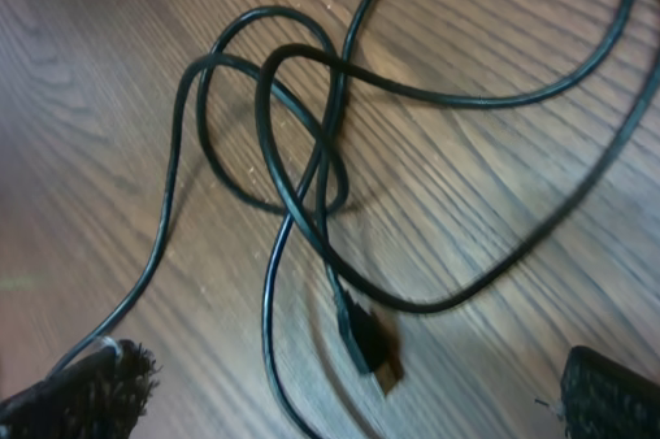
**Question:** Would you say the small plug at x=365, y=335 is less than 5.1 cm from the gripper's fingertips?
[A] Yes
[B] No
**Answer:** [B]

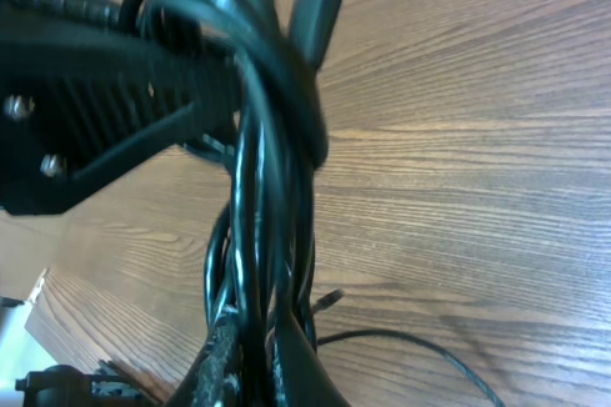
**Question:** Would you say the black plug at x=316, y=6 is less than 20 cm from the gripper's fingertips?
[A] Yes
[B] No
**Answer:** [A]

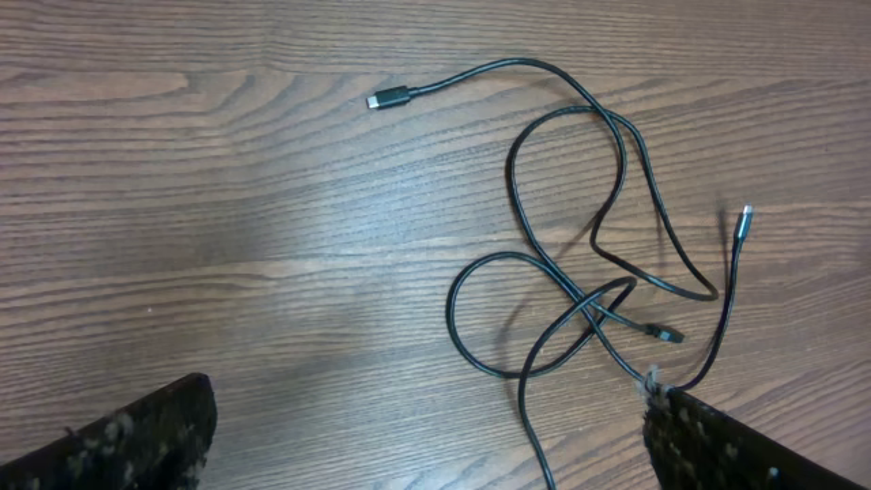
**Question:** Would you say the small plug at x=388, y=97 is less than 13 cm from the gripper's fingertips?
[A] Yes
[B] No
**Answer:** [B]

